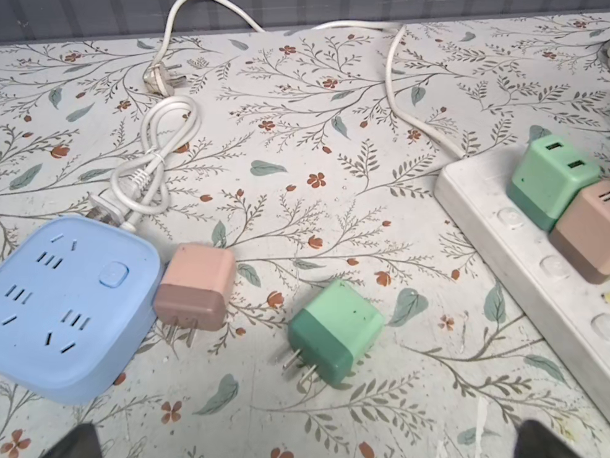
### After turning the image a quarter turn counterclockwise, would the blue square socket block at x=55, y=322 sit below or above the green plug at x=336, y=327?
below

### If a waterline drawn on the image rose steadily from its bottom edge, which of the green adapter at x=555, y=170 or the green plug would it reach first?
the green plug

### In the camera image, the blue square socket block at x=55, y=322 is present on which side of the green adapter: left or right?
left

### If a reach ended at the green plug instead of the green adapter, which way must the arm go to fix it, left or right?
right

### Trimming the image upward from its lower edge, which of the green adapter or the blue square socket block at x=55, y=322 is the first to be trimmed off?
the blue square socket block

